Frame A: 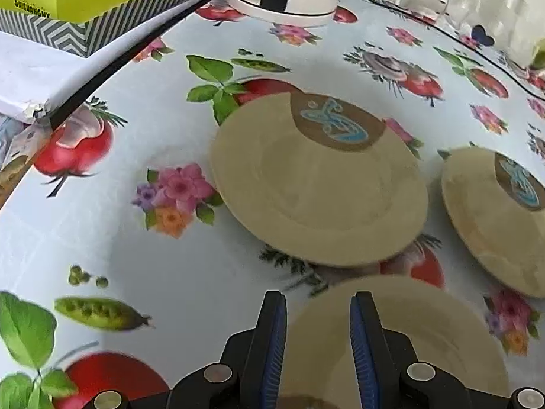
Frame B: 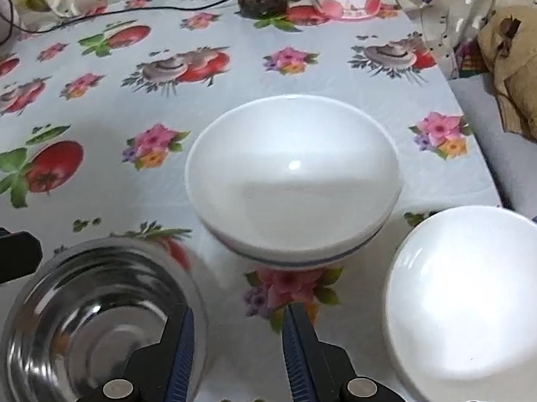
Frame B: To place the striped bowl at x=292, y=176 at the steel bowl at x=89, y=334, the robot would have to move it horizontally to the left in the image.
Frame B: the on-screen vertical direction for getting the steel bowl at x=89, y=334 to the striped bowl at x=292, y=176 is up
